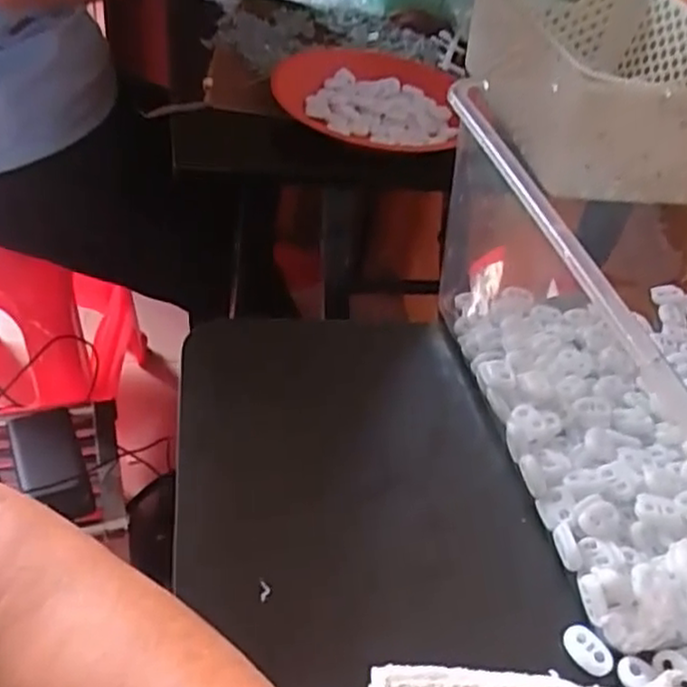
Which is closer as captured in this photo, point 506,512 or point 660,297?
point 506,512

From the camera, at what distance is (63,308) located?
37.18 inches

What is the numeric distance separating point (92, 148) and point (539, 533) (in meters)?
0.754

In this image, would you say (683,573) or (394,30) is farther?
(394,30)

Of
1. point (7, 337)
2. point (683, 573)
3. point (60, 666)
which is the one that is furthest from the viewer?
point (7, 337)

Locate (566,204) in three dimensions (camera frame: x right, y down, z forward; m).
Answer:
(0.204, -0.127, 0.659)

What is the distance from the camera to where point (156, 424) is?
1.399 m

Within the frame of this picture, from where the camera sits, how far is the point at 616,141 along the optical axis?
1.939 ft

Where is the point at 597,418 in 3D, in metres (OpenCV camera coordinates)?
(0.145, 0.043, 0.413)

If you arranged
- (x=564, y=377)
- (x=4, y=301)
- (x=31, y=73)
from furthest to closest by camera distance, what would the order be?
(x=4, y=301) → (x=31, y=73) → (x=564, y=377)

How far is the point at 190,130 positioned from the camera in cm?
70.0

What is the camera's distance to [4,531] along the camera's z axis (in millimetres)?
266

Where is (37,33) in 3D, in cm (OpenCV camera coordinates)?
(-32.0, -32.4, 75.5)

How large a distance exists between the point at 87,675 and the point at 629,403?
0.329 m

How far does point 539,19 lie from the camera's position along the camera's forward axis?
0.818m

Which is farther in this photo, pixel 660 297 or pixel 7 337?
pixel 7 337

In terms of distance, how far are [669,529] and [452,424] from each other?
123 mm

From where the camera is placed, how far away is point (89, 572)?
26.0cm

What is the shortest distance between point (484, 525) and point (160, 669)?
191 mm

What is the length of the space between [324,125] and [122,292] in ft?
2.676

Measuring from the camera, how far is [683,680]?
30.8 centimetres

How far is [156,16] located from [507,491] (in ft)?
2.049

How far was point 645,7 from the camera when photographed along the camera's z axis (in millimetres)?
811
